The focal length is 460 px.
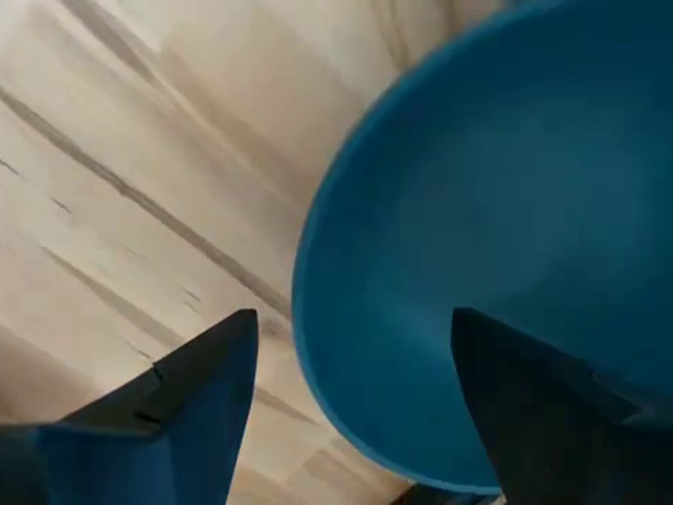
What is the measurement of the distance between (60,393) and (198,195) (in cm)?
11.4

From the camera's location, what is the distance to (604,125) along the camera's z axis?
0.15m

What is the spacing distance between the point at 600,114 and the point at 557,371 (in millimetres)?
111

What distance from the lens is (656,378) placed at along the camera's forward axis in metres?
0.17

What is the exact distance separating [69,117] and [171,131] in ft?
0.11

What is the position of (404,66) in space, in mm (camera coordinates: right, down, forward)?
(24, -65, 160)

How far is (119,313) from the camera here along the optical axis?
18.4 centimetres

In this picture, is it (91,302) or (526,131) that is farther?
(91,302)

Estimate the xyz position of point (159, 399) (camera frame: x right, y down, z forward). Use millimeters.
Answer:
(-24, 20, 61)

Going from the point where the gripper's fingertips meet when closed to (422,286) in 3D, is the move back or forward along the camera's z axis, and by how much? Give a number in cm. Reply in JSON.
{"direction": "forward", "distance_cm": 7.0}

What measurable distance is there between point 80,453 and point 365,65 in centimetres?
14.9

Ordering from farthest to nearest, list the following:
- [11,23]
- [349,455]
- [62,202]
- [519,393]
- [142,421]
[349,455] > [62,202] > [11,23] > [519,393] > [142,421]

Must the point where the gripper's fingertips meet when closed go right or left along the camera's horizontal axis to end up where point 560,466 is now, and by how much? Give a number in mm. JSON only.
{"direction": "right", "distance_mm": 28}

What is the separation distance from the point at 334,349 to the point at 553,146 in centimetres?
10.2

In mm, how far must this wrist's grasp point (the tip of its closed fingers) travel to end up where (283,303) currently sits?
87

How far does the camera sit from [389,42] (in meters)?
0.16

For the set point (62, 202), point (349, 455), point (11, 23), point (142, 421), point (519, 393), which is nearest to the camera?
point (142, 421)

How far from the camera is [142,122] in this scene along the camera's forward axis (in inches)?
6.14

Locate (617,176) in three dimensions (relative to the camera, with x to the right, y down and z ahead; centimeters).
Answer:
(9.7, -2.6, 16.1)

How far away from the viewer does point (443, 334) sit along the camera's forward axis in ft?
0.61

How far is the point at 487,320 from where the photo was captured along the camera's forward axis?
9.7cm

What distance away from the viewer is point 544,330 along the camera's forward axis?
0.606 feet

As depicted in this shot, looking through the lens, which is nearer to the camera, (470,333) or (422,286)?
(470,333)

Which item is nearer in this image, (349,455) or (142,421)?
(142,421)

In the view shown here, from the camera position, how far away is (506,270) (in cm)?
18.2

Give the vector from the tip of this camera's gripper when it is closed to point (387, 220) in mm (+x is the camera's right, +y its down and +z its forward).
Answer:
(12, -30, 55)

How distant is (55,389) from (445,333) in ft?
0.56
